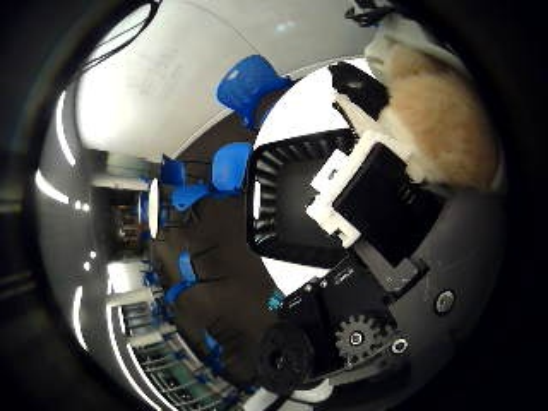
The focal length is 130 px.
What's the 3D distance the spot at pixel column 279, row 220 to the spot at pixel column 168, row 175? Answer in a sentence. -> I get 1.669 m.
What's the 3D distance the spot at pixel column 197, row 115 to the spot at pixel column 288, row 232? Answer in a sentence. -> I get 2.877 m.
What's the 3D distance the spot at pixel column 290, row 144 to the spot at pixel column 268, row 256? Answer in a sentence. -> I get 0.284 m.
how much farther is the spot at pixel column 197, row 115 compared to the spot at pixel column 168, row 175
Tell me briefly. -> 0.686 m farther.
